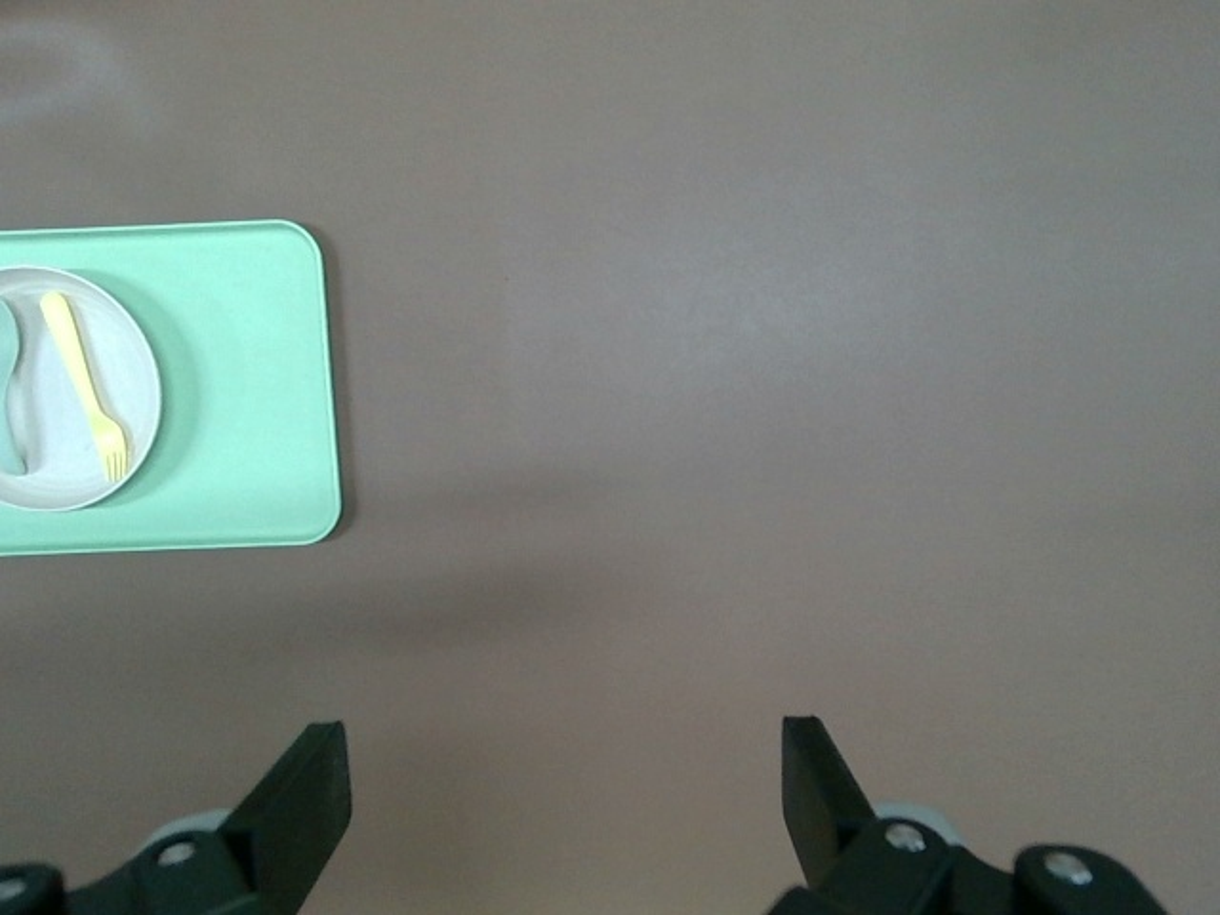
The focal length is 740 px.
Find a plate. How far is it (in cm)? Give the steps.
Pixel: (65, 477)
Endpoints: (81, 277), (81, 508)
Size in the image = 508 - 277 = 231 px
Actual size: about 18.9 cm
Depth = focal length * actual size / size in the image = 740 * 18.9 / 231 = 60.5 cm
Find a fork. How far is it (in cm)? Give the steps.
Pixel: (107, 433)
Endpoints: (52, 293), (123, 478)
Size in the image = sqrt((123 - 52)^2 + (478 - 293)^2) = 198 px
Actual size: about 16.0 cm
Depth = focal length * actual size / size in the image = 740 * 16.0 / 198 = 59.8 cm
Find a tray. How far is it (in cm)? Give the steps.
Pixel: (225, 296)
Endpoints: (159, 225), (171, 548)
Size in the image = sqrt((171 - 159)^2 + (548 - 225)^2) = 323 px
Actual size: about 26.9 cm
Depth = focal length * actual size / size in the image = 740 * 26.9 / 323 = 61.6 cm
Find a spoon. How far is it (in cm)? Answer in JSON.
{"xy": [10, 342], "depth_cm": 59.1}
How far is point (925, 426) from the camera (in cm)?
61.2
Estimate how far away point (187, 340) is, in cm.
60.6
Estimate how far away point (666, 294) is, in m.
0.603
